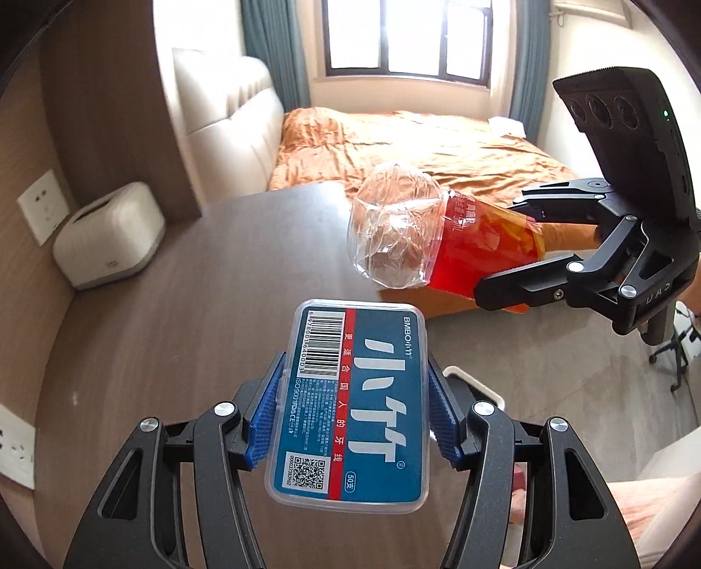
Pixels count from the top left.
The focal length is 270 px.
Where in the image can you see an orange cover?
[416, 149]
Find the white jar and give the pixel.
There isn't a white jar in this view.
Length of the straight line joining pixel [152, 333] and pixel [495, 124] in centimeters? Use a full sentence.
The estimated distance from pixel [495, 124] to pixel [152, 333] is 233.1 centimetres.
